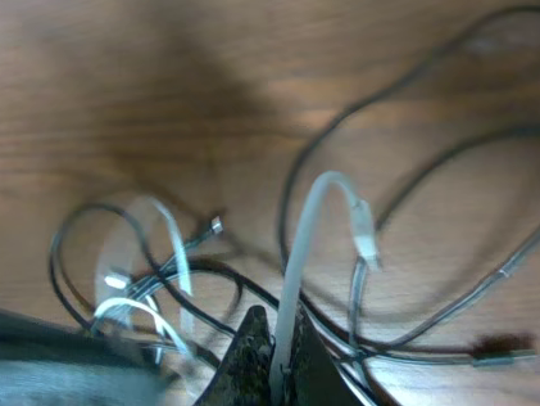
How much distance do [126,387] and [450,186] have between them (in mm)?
217

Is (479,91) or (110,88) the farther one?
(110,88)

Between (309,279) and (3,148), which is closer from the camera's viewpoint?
(309,279)

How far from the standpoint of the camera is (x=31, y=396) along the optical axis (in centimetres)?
12.6

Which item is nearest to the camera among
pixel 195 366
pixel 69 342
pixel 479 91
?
pixel 69 342

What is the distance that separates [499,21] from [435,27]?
3.9cm

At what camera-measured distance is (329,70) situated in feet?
0.960

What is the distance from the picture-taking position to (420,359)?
26.3cm

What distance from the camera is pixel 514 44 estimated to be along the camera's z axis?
0.860ft

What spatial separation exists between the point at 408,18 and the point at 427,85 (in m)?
0.049

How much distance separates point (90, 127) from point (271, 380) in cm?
31.9

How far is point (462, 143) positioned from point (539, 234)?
0.232 ft

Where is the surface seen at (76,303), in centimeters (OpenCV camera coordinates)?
(-15.5, 8.1, 33.2)

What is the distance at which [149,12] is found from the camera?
1.102 ft

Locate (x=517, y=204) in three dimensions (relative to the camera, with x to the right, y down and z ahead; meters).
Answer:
(0.151, 0.001, 0.255)

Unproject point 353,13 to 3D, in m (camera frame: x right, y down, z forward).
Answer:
(0.059, -0.134, 0.291)

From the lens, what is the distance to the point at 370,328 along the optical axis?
27.2 centimetres

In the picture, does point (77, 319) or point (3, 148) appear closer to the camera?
point (77, 319)

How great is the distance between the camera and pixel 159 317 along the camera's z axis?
0.312 meters

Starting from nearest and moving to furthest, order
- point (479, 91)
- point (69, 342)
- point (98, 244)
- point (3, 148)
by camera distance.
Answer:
1. point (69, 342)
2. point (479, 91)
3. point (98, 244)
4. point (3, 148)

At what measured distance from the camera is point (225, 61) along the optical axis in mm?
314

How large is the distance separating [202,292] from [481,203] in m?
0.198

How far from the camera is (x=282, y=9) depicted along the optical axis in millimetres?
305
